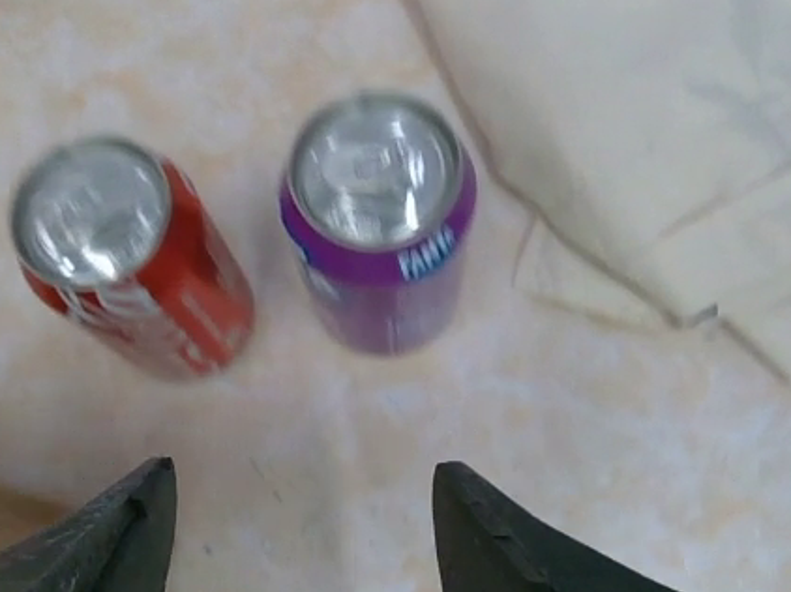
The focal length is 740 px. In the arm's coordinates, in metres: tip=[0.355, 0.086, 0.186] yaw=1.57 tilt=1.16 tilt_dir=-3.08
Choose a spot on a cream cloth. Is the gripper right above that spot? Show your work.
Cream cloth: at (696, 92)
Spot straight below the gripper: (367, 541)
Gap right in the image ≈ 0.139 m
Gap up in the image ≈ 0.173 m
Image right, in the arm's axes = (cos(yaw), sin(yaw)) = (cos(1.57), sin(1.57)) = (0.001, 1.000)
Image up, in the arm's axes = (-sin(yaw), cos(yaw)) = (-1.000, 0.001)
Move = gap right × image right + gap up × image up = 0.139 × (0.001, 1.000) + 0.173 × (-1.000, 0.001) = (-0.173, 0.139) m
Goal = tip + move = (0.355, 0.086) + (-0.173, 0.139) = (0.182, 0.225) m
Distance to move = √((-0.173)² + 0.139²) = 0.222 m
Lined up (within 0.02 m)? 0.222 ≥ 0.02, so no
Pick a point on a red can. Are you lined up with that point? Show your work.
Red can: at (122, 251)
Spot straight below the gripper: (367, 541)
Gap right in the image ≈ -0.067 m
Gap up in the image ≈ 0.080 m
Image right, in the arm's axes = (cos(yaw), sin(yaw)) = (cos(1.57), sin(1.57)) = (0.001, 1.000)
Image up, in the arm's axes = (-sin(yaw), cos(yaw)) = (-1.000, 0.001)
Move = gap right × image right + gap up × image up = -0.067 × (0.001, 1.000) + 0.080 × (-1.000, 0.001) = (-0.080, -0.067) m
Goal = tip + move = (0.355, 0.086) + (-0.080, -0.067) = (0.275, 0.019) m
Distance to move = √((-0.080)² + (-0.067)²) = 0.104 m
Lined up (within 0.02 m)? 0.104 ≥ 0.02, so no
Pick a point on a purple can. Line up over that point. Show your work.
Purple can: at (375, 205)
Spot straight below the gripper: (367, 541)
Gap right in the image ≈ 0.012 m
Gap up in the image ≈ 0.092 m
Image right, in the arm's axes = (cos(yaw), sin(yaw)) = (cos(1.57), sin(1.57)) = (0.001, 1.000)
Image up, in the arm's axes = (-sin(yaw), cos(yaw)) = (-1.000, 0.001)
Move = gap right × image right + gap up × image up = 0.012 × (0.001, 1.000) + 0.092 × (-1.000, 0.001) = (-0.092, 0.012) m
Goal = tip + move = (0.355, 0.086) + (-0.092, 0.012) = (0.263, 0.098) m
Distance to move = √((-0.092)² + 0.012²) = 0.093 m
Already lined up (within 0.02 m)? 0.093 ≥ 0.02, so no
